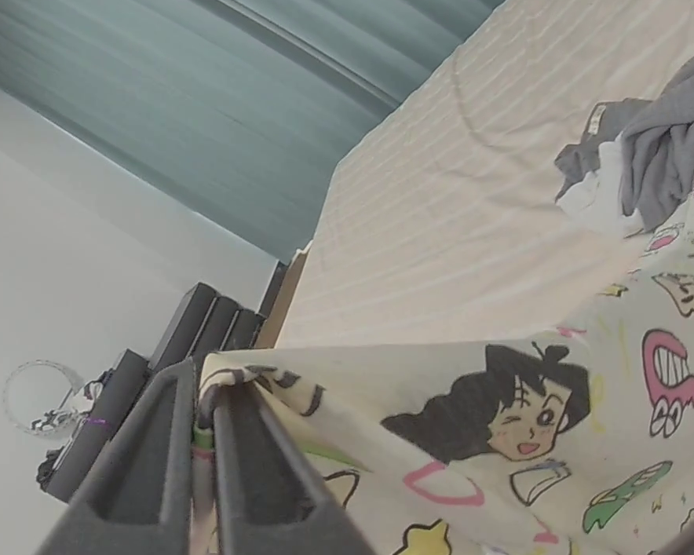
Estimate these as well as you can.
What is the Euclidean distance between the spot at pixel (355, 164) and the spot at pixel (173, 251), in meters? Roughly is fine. approx. 1.62m
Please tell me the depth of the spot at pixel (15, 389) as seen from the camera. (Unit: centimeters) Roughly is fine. approx. 211cm
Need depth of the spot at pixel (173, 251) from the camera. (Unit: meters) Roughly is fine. approx. 2.67m
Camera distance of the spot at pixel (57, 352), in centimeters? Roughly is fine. approx. 234cm
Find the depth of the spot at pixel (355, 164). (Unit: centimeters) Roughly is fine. approx. 165cm
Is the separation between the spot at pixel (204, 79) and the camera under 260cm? yes
